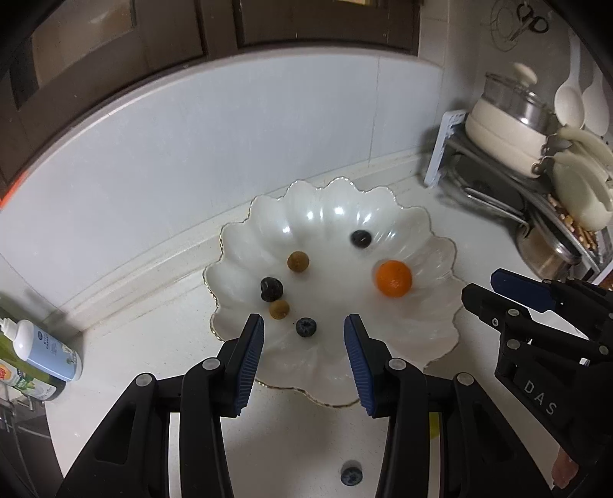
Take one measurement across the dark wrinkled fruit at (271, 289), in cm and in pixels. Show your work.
Real size ≈ 2.9 cm
Endpoints: (271, 277), (271, 302)
Size in the image = 302 − 277 = 25 px
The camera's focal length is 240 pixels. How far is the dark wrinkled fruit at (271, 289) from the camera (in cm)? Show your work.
Distance = focal length × real size ÷ size in the image = 240 × 2.9 ÷ 25 = 27.8 cm
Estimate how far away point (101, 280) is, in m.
0.25
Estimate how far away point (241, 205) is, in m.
0.31
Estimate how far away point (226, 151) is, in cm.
24.5
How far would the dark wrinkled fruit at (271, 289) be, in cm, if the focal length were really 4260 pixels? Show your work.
Distance = focal length × real size ÷ size in the image = 4260 × 2.9 ÷ 25 = 494.2 cm
